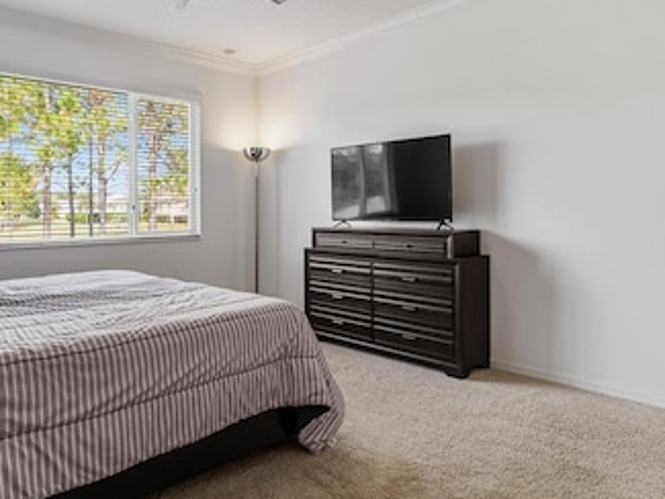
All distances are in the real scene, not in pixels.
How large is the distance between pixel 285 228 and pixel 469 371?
2302mm

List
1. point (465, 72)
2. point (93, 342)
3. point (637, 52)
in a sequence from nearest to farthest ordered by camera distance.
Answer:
1. point (93, 342)
2. point (637, 52)
3. point (465, 72)

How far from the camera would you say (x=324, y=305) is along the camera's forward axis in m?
4.64

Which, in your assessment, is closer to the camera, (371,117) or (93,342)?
(93,342)

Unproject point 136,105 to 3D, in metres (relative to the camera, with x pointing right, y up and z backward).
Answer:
(-1.81, 1.32, -4.53)

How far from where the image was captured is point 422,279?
399cm

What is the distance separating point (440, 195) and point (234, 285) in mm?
2413

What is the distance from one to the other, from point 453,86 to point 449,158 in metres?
0.60

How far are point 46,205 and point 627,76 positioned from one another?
13.5ft

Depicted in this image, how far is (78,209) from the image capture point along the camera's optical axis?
4.18m

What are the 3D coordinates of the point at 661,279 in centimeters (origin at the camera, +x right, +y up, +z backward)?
(182, -15, -341)

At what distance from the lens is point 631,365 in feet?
11.7

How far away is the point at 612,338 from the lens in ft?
11.9

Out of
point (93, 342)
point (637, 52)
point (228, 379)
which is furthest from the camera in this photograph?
point (637, 52)

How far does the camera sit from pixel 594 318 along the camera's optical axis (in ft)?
12.1

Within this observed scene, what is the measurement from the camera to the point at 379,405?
3.25 meters

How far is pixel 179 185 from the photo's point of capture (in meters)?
4.98

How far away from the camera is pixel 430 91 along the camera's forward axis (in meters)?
4.28

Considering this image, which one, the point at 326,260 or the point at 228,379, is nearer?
the point at 228,379

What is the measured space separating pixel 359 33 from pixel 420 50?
0.65 metres

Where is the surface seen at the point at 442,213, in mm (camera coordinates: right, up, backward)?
(752, 277, -4017)

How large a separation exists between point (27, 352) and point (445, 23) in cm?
374

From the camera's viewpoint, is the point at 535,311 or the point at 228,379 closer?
the point at 228,379
